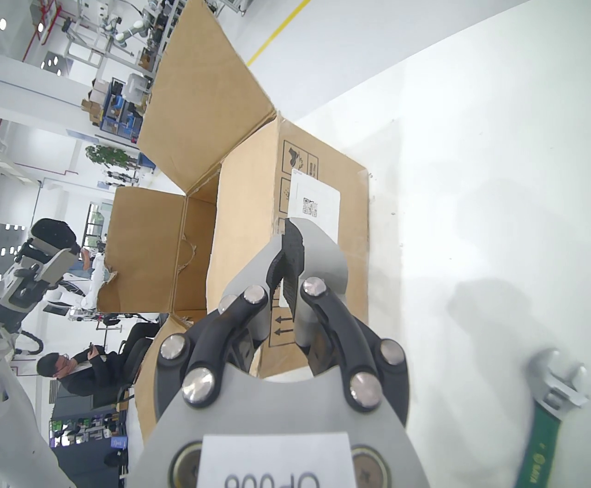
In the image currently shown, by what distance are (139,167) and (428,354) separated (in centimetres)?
629.8

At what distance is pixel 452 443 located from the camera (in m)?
0.179

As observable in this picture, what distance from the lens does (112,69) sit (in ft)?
12.844

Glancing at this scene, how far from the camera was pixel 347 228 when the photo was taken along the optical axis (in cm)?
25.2

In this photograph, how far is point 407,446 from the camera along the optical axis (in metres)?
0.046

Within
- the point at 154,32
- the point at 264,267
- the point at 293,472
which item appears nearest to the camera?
the point at 293,472

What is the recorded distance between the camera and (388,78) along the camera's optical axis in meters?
0.292

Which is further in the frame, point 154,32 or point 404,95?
point 154,32

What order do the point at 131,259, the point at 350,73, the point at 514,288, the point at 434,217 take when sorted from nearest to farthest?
1. the point at 514,288
2. the point at 434,217
3. the point at 131,259
4. the point at 350,73

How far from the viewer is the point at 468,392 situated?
18.0 centimetres

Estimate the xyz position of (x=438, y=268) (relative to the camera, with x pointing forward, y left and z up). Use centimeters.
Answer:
(21.7, -15.4, -3.6)

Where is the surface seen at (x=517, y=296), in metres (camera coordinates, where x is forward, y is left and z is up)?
(0.165, -0.192, -0.052)

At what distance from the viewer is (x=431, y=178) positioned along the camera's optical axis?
0.234m

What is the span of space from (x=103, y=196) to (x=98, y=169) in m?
0.621

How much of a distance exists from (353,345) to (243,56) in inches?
127.10

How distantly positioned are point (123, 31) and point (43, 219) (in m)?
5.110

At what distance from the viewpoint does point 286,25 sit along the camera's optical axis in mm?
1840

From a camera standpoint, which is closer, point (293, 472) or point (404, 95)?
point (293, 472)

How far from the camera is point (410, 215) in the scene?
0.246 metres

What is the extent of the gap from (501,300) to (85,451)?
5.909 metres

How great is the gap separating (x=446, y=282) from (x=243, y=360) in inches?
8.53

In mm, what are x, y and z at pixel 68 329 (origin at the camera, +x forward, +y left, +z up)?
(4099, 4359, -1922)

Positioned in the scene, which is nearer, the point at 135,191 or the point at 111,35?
the point at 135,191
